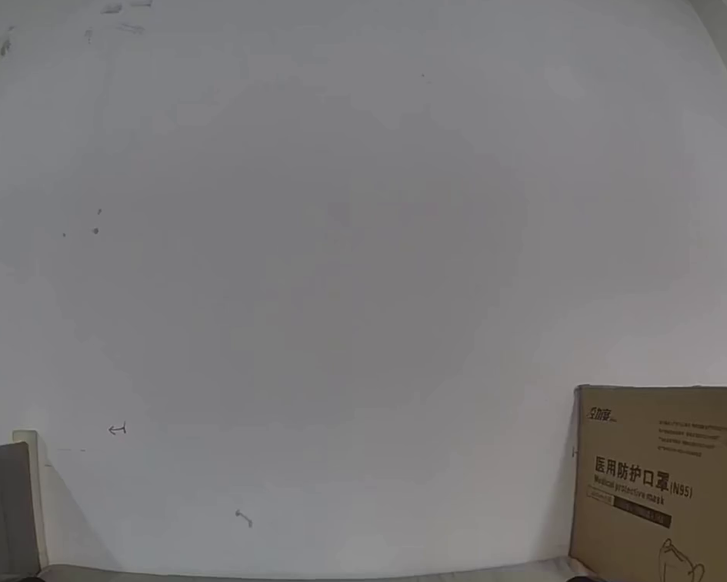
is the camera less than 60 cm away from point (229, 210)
No.
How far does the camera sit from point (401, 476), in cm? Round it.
About 104 cm from the camera.
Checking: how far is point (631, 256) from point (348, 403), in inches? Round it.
It comes to 40 in.
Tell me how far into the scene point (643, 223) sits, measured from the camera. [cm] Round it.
Point (643, 223) sits about 130 cm away.
